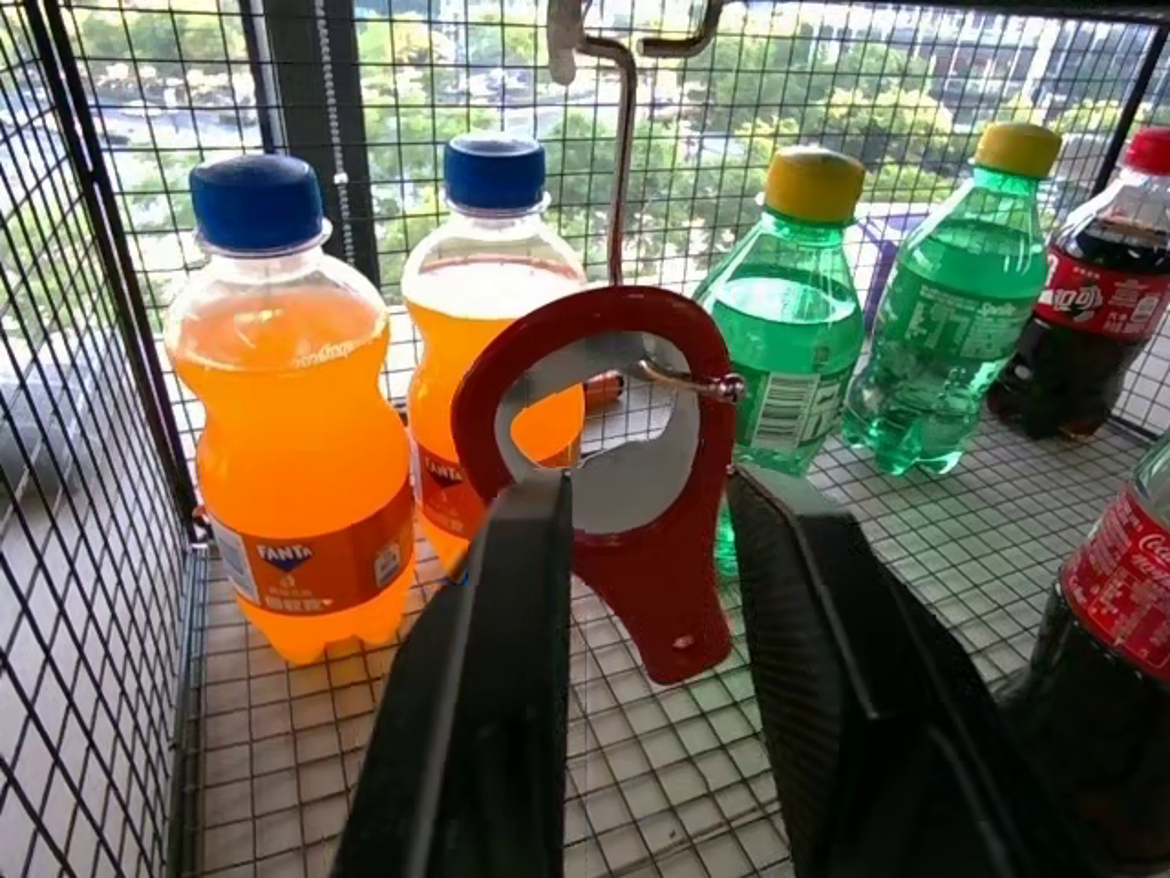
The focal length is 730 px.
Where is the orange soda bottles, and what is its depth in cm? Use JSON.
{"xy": [291, 441], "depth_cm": 19.7}
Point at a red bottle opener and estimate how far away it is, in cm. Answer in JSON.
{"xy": [613, 467], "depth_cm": 12.1}
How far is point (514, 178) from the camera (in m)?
0.209
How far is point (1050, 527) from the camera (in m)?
0.343
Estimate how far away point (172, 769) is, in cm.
21.2
